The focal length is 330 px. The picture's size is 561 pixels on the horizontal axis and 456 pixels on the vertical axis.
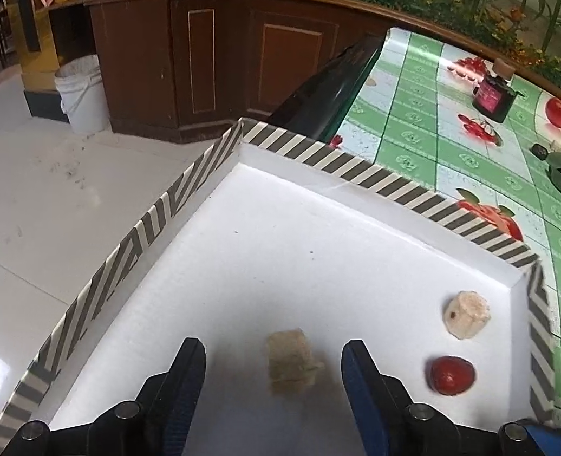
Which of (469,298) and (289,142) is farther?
(289,142)

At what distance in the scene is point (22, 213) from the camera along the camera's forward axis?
1.149 meters

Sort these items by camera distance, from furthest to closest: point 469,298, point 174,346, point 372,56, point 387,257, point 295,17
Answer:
point 295,17
point 372,56
point 387,257
point 469,298
point 174,346

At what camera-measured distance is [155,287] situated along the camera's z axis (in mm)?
159

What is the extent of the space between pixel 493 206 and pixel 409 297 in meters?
0.166

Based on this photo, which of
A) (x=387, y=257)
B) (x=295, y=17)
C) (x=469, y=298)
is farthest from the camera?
(x=295, y=17)

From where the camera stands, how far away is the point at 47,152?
142.1 centimetres

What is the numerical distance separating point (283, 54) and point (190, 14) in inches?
15.80

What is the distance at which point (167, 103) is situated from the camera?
1.345m

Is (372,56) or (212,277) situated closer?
(212,277)

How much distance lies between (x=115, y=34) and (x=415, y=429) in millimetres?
1547

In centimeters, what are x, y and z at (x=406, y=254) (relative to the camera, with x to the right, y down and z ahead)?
(8.1, 1.6, 20.3)

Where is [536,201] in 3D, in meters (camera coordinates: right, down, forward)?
(0.285, -0.040, 0.292)

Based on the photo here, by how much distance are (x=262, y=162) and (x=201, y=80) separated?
1.300 metres

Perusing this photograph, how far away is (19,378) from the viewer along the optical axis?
725mm

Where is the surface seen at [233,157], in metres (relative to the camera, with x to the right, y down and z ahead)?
(-0.031, -0.047, 0.217)

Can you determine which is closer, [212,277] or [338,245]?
[212,277]

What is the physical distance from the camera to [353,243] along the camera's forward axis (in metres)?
0.201

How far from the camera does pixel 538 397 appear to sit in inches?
4.78

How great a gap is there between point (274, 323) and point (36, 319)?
3.617 feet

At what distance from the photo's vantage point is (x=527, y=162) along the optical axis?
13.68 inches

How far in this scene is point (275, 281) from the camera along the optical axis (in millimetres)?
175

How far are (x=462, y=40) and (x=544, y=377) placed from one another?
120.4 centimetres
